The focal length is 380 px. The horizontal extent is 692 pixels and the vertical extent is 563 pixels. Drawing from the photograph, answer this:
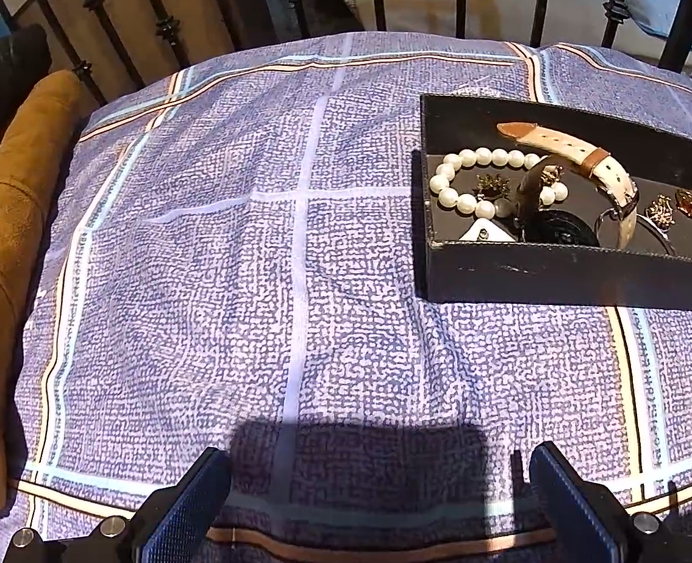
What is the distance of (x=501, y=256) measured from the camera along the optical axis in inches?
4.87

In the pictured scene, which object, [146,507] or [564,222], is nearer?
[146,507]

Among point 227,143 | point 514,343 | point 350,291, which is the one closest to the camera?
point 514,343

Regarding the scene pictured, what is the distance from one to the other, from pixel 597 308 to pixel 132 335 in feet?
0.748

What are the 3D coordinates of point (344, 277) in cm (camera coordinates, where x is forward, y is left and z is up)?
(16.9, 0.1, 0.2)

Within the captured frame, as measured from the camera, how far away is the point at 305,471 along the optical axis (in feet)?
0.411

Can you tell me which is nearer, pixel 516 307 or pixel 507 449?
pixel 507 449

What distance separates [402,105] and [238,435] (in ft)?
0.694

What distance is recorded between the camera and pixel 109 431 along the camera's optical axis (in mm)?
145

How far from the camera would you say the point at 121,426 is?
14.5 centimetres

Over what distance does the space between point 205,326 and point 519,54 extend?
32.2cm

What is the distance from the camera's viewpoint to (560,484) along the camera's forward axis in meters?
0.078

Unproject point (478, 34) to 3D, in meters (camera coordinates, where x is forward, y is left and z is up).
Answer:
(0.785, -0.319, 0.667)

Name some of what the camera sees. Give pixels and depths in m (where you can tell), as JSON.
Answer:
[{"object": "pearl bracelet", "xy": [463, 172]}, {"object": "pale strap", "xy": [570, 148], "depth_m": 0.119}, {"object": "black tray", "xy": [594, 279], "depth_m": 0.128}]

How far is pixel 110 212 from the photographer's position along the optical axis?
0.222 meters

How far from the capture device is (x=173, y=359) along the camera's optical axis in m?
0.158

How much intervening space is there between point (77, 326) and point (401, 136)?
22.3 cm

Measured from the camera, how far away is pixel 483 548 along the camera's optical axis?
0.100 m
